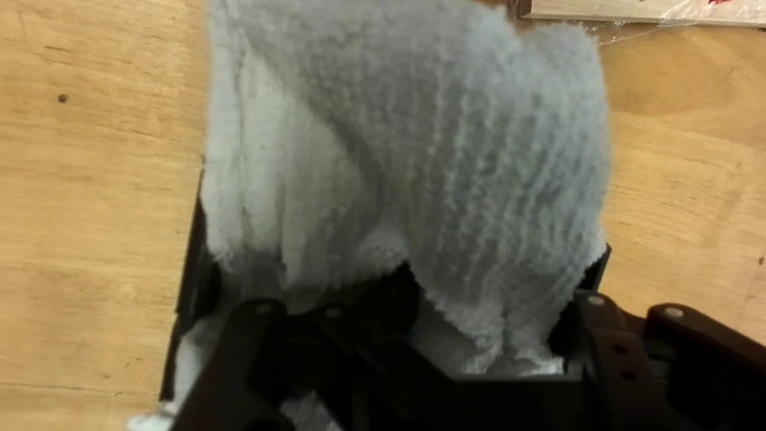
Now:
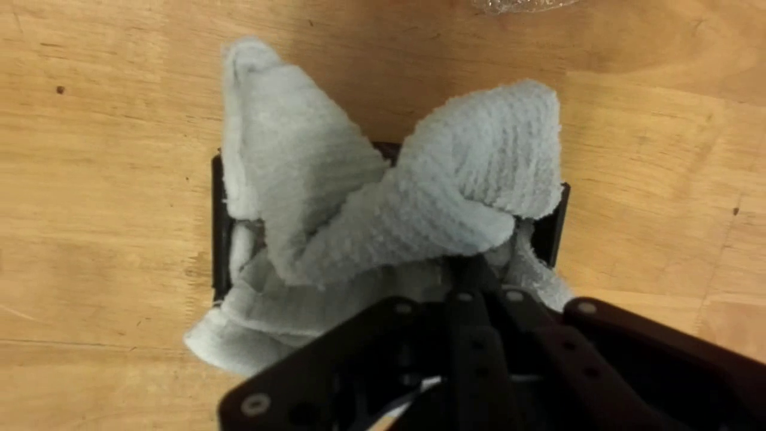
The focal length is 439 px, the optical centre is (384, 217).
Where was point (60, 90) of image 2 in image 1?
[62, 98]
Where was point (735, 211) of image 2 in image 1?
[760, 260]
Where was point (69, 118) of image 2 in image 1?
[69, 130]
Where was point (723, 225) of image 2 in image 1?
[749, 275]
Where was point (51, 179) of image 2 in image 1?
[42, 198]
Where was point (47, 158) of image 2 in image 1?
[40, 174]
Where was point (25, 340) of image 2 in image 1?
out of view
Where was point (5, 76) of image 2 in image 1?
[1, 80]
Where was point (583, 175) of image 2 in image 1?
[614, 217]
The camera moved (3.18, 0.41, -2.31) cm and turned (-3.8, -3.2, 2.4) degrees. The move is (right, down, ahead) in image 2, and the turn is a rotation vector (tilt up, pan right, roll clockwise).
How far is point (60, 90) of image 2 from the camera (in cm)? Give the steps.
Same point in image 1: (62, 98)
Lens distortion: small
Corrected for the turn = (62, 98) rotated by (3.8, 3.2, -2.4) degrees = (88, 84)
Parallax in x = 88 − 60 = 28 px
Pixels from centre = 88 − 384 = -296 px
Depth = (focal length × move right − pixels from centre × move ahead) / parallax = (439 × 3.18 − (-296) × (-2.31)) / 28 = (1396.02 − 683.76) / 28 = 712.26 / 28 = 25.4 cm
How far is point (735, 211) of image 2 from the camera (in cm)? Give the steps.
Same point in image 1: (760, 260)
Lens distortion: small
Corrected for the turn = (760, 260) rotated by (3.8, 3.2, -2.4) degrees = (804, 215)
Parallax in x = 804 − 735 = 69 px
Pixels from centre = 804 − 384 = 420 px
Depth = (focal length × move right − pixels from centre × move ahead) / parallax = (439 × 3.18 − 420 × (-2.31)) / 69 = (1396.02 − (-970.2)) / 69 = 2366.22 / 69 = 34.3 cm
